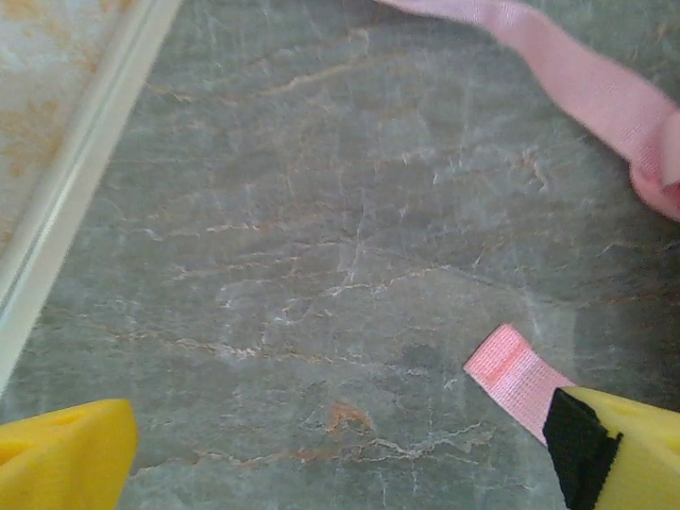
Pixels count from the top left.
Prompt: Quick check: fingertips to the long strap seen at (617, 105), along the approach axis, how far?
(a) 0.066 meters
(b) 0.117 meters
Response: b

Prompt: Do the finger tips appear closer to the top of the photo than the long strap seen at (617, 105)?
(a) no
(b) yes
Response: a

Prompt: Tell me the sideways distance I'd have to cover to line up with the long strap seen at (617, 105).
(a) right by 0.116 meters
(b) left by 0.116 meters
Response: a

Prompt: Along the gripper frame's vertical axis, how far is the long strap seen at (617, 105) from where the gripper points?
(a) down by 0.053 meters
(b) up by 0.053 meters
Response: b

